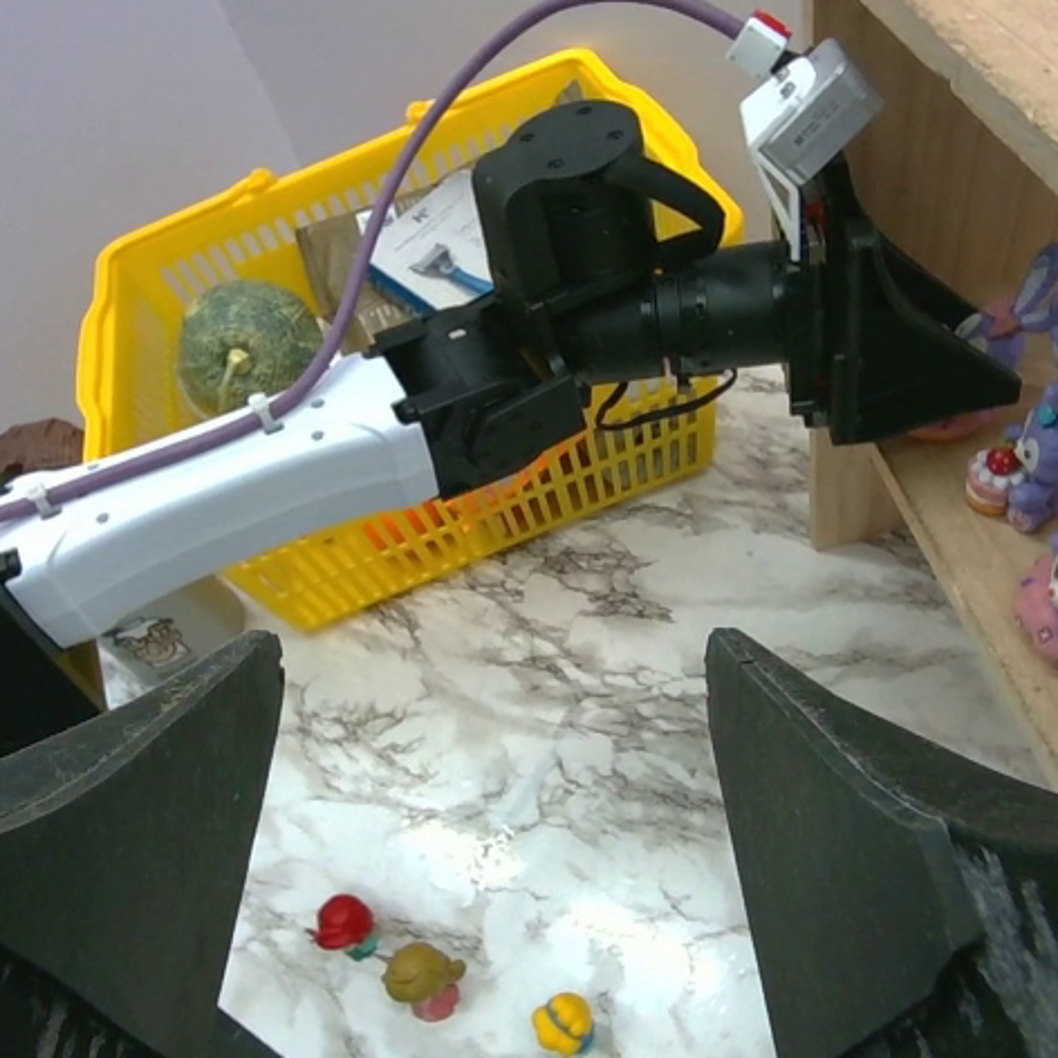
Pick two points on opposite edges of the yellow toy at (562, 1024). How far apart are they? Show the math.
True span ≈ 3.2 cm
Opposite edges: (534, 1024), (592, 1024)
Span in pixels = 592 - 534 = 58 px
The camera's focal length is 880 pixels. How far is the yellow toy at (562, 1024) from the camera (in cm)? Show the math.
Distance = focal length · true span / span in pixels = 880 · 3.2 / 58 = 48.6 cm
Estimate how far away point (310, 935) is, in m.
0.590
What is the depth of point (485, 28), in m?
0.762
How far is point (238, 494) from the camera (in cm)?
36.6
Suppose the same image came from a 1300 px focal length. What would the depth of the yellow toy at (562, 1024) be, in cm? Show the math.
Distance = focal length · true span / span in pixels = 1300 · 3.2 / 58 = 71.7 cm
